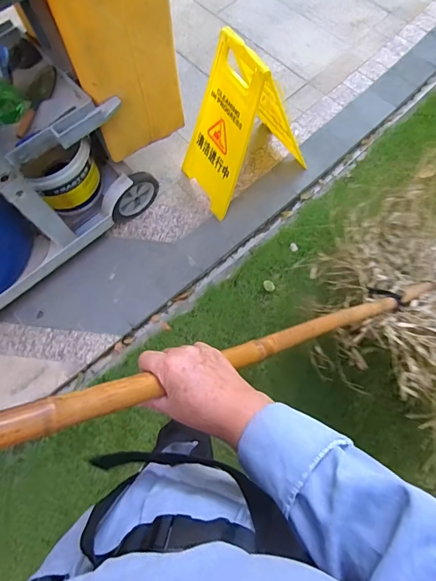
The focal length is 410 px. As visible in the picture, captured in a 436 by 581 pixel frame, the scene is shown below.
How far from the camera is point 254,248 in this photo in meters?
1.457

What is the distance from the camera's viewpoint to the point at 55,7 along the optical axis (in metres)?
0.822

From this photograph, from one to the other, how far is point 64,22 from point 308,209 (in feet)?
3.272

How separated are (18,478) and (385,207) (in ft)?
4.402

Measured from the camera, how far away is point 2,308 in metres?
1.357

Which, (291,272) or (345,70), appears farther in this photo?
(345,70)

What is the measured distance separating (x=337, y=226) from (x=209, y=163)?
0.564m

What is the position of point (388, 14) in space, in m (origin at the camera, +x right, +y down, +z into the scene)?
(0.890, -1.440, 1.935)

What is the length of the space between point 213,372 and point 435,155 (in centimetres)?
130.5

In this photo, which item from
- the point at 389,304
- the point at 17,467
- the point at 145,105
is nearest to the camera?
the point at 389,304

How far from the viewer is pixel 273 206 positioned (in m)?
1.526

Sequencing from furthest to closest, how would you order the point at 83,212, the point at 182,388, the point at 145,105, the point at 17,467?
the point at 83,212 > the point at 17,467 > the point at 145,105 > the point at 182,388

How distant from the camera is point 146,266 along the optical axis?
1450mm

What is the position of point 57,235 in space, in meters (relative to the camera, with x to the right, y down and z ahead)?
(-0.529, -0.185, 1.331)

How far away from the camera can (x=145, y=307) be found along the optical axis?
4.634 ft

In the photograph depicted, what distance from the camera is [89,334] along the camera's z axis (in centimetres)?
138.4

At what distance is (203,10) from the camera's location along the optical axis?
1.994 metres

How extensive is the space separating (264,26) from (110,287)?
1551 millimetres

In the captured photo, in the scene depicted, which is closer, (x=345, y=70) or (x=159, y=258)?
(x=159, y=258)

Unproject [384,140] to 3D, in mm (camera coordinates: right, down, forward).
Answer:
(699, -630, 1628)

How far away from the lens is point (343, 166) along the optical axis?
62.36 inches

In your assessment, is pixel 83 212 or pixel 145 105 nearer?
pixel 145 105

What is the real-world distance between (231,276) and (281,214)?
32.1cm
